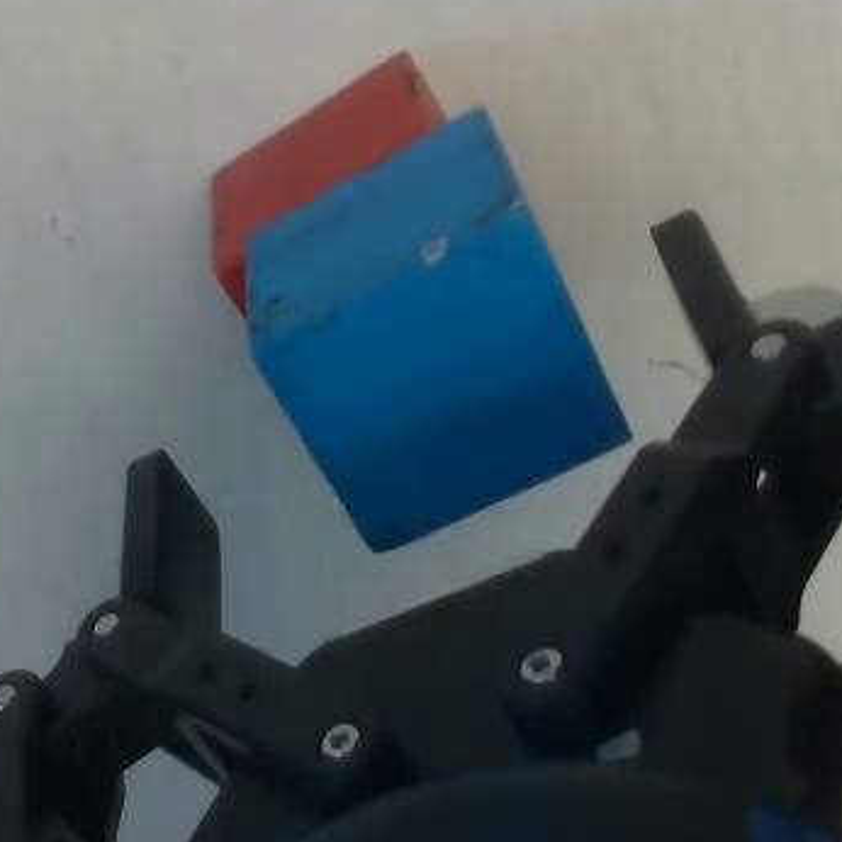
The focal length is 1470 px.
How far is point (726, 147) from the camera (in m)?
0.32
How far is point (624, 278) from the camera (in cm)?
34.3
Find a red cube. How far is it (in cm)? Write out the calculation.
Location: (322, 164)
Endpoints: (214, 259), (416, 65)
Apparent span = sqrt((416 - 214)**2 + (259 - 65)**2) = 280 px
Physical span ~ 5.7 cm
Distance = focal length * physical span / apparent span = 1470 * 5.7 / 280 = 29.9 cm
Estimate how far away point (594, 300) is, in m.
0.35
